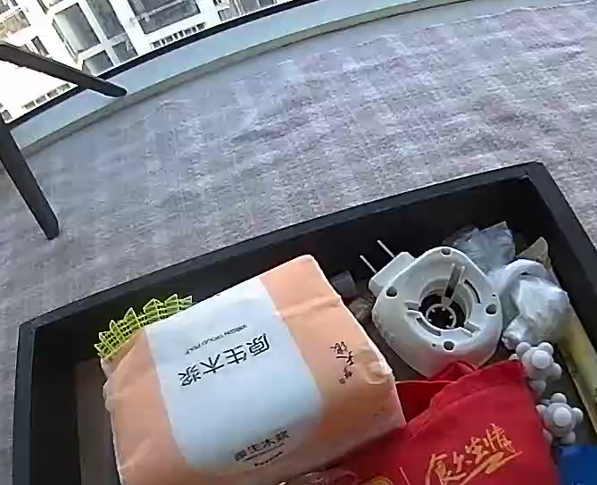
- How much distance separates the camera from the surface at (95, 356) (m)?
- 0.330 meters.
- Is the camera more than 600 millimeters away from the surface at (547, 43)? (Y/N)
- N.
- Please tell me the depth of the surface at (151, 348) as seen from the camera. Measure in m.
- 0.224 meters.
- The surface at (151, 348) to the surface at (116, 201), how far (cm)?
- 23.3 centimeters.
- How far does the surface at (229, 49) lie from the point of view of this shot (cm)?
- 50.3 centimeters.
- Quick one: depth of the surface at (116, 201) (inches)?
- 16.8 inches.
